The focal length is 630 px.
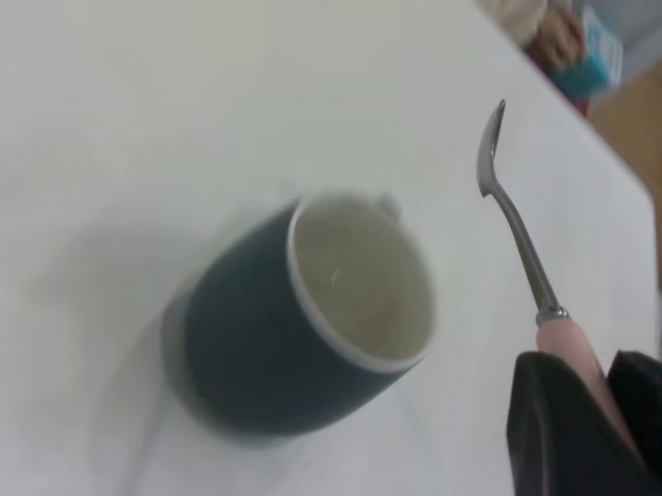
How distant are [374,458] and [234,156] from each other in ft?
0.613

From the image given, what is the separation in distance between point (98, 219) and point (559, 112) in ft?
1.913

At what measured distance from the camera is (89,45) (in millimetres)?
340

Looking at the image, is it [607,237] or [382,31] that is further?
[607,237]

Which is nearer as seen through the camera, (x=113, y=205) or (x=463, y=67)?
(x=113, y=205)

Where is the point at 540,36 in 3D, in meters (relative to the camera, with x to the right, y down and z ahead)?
(0.333, -0.361, 1.051)

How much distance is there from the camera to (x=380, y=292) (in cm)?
27.8

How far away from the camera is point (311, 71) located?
1.511ft

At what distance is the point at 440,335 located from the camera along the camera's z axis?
41.1cm

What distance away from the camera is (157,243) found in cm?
30.9

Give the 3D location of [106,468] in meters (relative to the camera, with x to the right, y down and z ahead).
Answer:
(-0.090, 0.083, 0.249)

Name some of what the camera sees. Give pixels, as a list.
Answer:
- spoon [517, 233]

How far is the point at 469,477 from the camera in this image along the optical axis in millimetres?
369

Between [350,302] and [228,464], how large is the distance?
9.0 cm

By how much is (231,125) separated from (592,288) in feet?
1.211

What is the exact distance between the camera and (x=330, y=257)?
275 millimetres

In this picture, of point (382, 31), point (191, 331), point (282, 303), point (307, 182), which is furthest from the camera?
point (382, 31)

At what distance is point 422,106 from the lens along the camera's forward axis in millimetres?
538
